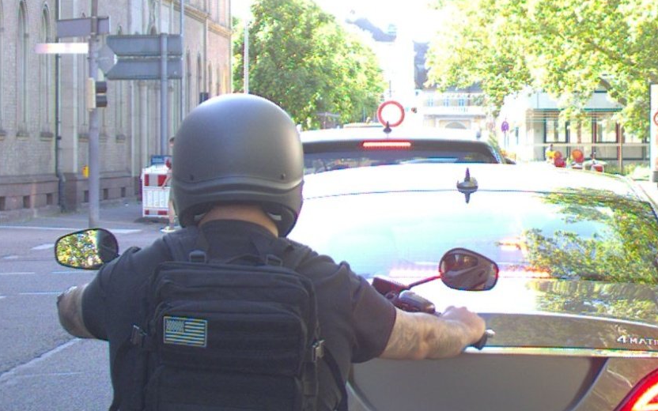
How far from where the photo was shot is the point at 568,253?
8845 millimetres

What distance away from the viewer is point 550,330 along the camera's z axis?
8.02 meters

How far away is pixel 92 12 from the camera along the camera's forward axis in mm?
61091

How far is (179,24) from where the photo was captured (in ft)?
251

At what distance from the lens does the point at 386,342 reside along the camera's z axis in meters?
5.15

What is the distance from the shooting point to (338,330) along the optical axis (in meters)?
5.04

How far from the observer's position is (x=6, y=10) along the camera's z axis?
51.8 m

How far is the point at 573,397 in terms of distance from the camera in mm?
7972

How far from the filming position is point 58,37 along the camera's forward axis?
57.7m
